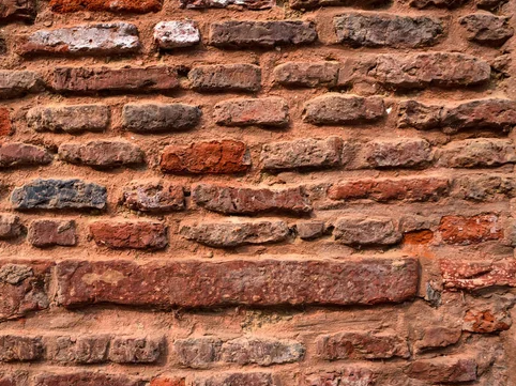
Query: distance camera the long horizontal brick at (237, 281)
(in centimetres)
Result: 106.4
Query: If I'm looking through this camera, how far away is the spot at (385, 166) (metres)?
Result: 1.082
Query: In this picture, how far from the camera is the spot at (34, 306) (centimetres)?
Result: 107.8
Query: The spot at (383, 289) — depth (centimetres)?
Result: 106.4
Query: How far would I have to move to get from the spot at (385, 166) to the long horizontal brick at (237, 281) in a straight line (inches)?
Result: 12.9
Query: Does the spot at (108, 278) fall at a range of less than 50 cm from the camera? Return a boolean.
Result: False
